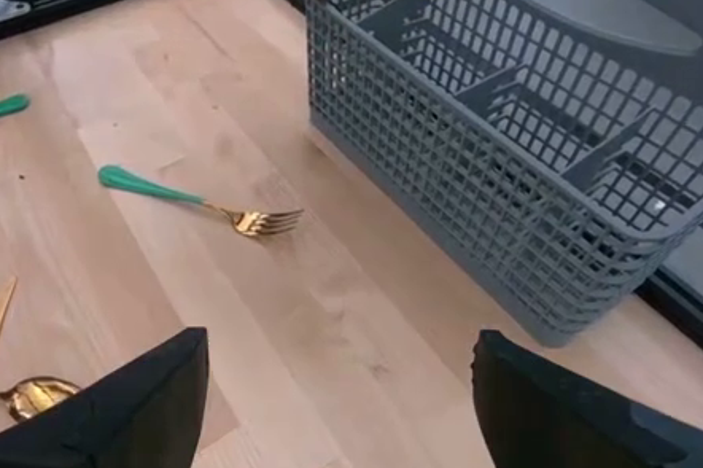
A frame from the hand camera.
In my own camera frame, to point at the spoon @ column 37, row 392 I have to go down.
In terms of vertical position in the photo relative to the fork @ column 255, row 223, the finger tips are further down.
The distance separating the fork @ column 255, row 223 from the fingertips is 32.9 cm.
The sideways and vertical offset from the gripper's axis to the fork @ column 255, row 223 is 4.4 cm to the left and 6.7 cm down.
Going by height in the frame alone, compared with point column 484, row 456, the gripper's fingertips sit higher.
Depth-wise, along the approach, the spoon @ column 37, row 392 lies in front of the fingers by 19.8 cm.
